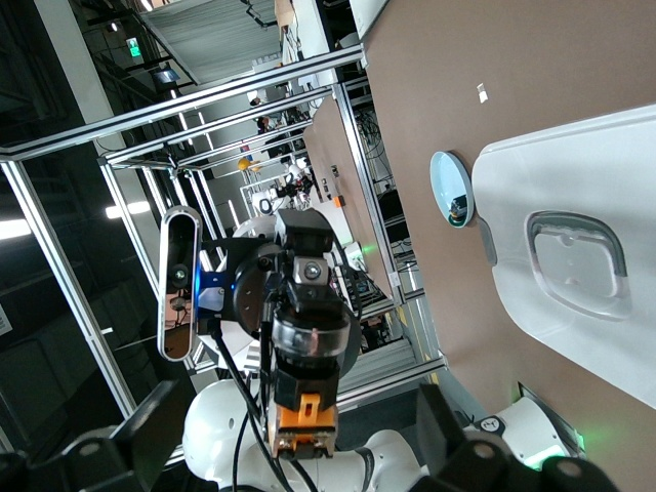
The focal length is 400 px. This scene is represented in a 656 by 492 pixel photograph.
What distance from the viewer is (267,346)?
222mm

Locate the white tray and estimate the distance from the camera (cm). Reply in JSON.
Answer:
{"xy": [574, 256], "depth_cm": 35.6}

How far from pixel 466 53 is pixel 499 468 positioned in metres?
0.74

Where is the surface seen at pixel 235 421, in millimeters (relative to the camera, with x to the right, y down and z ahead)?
(-136, 248, 562)

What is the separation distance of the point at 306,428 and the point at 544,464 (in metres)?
0.11

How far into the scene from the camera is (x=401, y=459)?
836 millimetres

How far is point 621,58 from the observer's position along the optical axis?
413mm

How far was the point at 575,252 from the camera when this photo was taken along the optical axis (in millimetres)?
353

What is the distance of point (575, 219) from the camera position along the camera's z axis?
340mm

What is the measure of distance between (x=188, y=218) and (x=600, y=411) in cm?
72.1

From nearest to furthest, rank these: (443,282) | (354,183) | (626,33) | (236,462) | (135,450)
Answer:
1. (135,450)
2. (626,33)
3. (236,462)
4. (443,282)
5. (354,183)

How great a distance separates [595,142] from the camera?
293mm

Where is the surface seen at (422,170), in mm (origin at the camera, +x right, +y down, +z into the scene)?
(254, -212, 1093)

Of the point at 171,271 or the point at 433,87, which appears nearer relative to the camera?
the point at 171,271

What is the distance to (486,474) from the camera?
0.10 metres

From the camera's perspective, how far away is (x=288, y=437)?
18.6cm

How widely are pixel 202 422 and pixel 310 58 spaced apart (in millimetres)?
1114

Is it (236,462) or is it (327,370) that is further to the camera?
(236,462)
